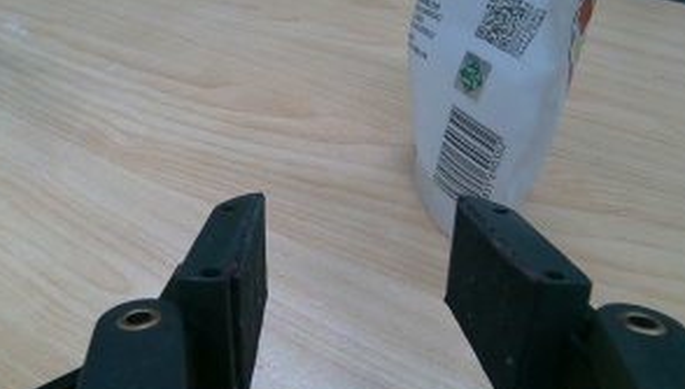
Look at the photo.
How far back from the lens is the pouch @ (506,68)?
0.155 m.
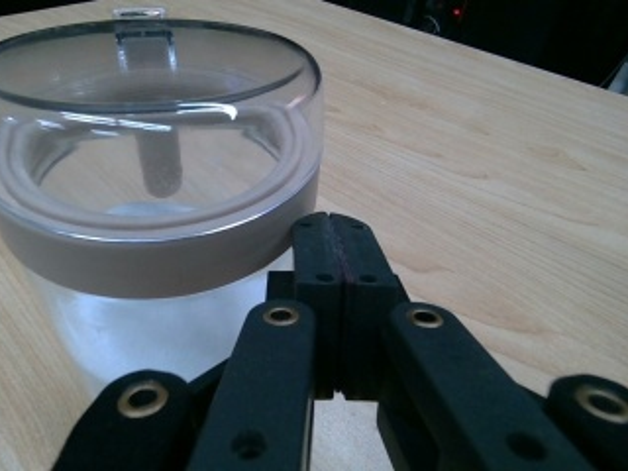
How far back from the lens is the surface at (585,366)?
0.179 m.
